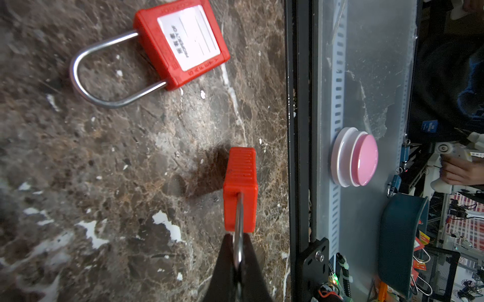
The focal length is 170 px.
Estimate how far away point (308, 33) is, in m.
0.195
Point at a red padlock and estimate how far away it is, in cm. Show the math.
Position in the image: (177, 29)
Opposite edges: (72, 83), (217, 26)
Apparent size = √((217 - 72)² + (83 - 26)²) = 156 px
Actual size ≈ 8.6 cm
Depth = focal length · actual size / apparent size = 170 · 8.6 / 156 = 9.4 cm
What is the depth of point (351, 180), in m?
0.238
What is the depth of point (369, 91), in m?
0.310
